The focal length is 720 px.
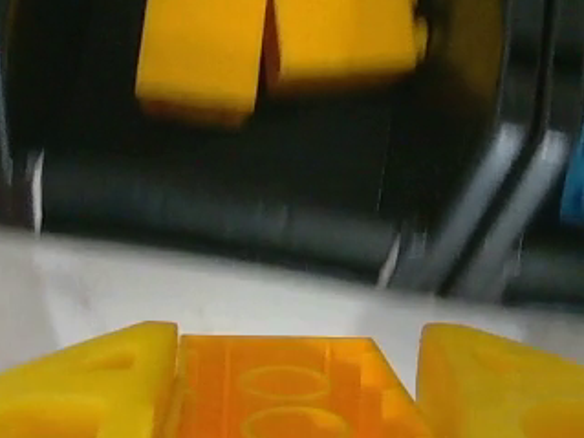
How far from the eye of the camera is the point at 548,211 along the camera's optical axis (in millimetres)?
206

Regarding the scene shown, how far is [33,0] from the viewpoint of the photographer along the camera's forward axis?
159 mm

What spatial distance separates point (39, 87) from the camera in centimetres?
17.4

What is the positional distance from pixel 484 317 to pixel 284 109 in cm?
9.1

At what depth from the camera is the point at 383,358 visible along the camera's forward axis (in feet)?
0.270

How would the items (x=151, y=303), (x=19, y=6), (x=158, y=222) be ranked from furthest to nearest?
1. (x=151, y=303)
2. (x=158, y=222)
3. (x=19, y=6)

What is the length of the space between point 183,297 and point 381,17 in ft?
0.327

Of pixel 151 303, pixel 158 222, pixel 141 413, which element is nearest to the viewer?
pixel 141 413

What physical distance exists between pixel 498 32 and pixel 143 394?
0.118m

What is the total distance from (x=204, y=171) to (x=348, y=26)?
62mm

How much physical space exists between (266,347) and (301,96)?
0.143m

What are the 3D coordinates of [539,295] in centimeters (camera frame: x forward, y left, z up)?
(19.7, -6.7, -2.1)

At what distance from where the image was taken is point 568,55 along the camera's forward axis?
0.154 metres

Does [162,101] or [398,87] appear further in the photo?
[398,87]

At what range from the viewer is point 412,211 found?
19.2 centimetres

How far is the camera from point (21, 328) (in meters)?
0.209

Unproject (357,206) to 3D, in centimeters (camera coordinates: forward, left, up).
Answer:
(22.4, -2.0, 0.4)

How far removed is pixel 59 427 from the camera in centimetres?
7.1

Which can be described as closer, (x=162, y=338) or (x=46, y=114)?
(x=162, y=338)

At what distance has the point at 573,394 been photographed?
0.074 meters

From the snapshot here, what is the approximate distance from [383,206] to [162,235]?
0.232 ft

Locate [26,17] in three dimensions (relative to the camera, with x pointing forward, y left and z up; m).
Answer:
(0.155, 0.059, 0.045)

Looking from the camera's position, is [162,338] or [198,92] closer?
[162,338]
